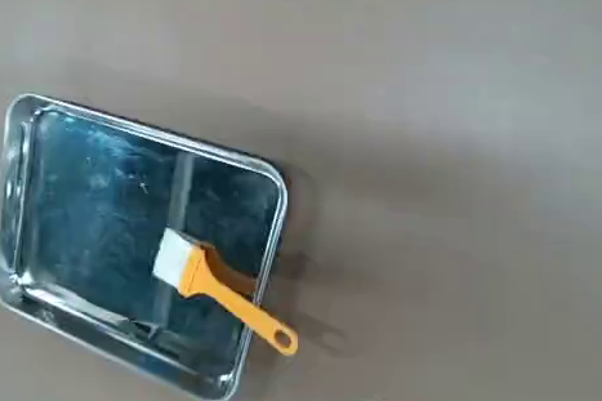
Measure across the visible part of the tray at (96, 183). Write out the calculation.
Physical size ≈ 20.5 cm
Edges: (94, 349), (157, 127)
Size in pixels = √((157 - 94)² + (349 - 127)²) = 231 px
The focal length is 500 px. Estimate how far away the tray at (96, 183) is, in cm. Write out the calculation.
Depth = focal length · physical size / size in pixels = 500 · 20.5 / 231 = 44.4 cm
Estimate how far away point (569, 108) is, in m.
0.30
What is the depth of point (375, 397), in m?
0.38
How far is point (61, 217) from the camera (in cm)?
46.1
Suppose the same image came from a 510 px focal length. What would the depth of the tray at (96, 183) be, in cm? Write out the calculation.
Depth = focal length · physical size / size in pixels = 510 · 20.5 / 231 = 45.3 cm
